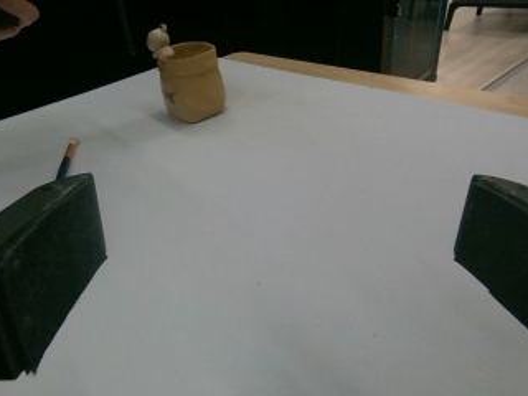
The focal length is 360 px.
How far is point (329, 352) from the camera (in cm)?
18.1
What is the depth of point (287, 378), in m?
0.173
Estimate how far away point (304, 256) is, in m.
0.237
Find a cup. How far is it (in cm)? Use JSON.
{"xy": [192, 81], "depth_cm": 40.5}
